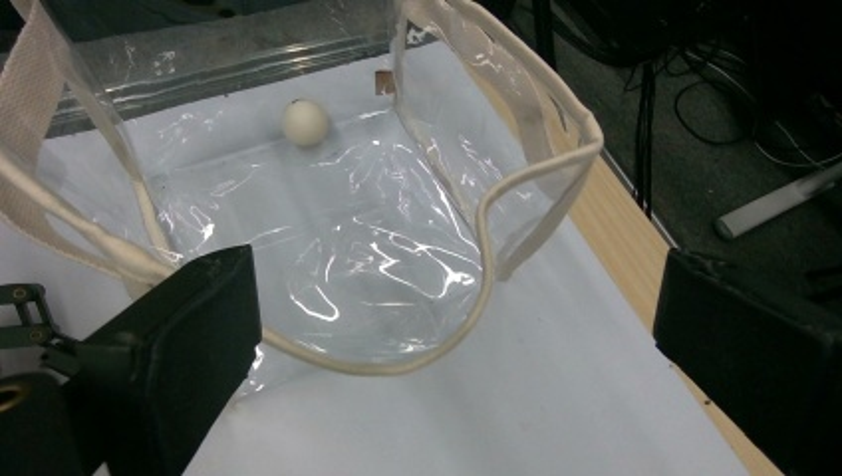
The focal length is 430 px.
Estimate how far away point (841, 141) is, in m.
1.395
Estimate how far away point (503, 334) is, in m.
0.353
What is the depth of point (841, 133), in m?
1.401
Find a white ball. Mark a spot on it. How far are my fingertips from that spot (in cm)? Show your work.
Where the fingertips would meet: at (454, 262), depth ≈ 11.2 cm
White ball: at (304, 123), depth ≈ 39.9 cm
Forward = object depth - fingertip depth = 39.9 - 11.2 = 28.7 cm
Right of the fingertips ≈ -11.6 cm
Down from the fingertips ≈ -11.2 cm
Total distance = √(forward² + right² + down²) = √(28.7² + (-11.6)² + (-11.2)²) = 32.9 cm
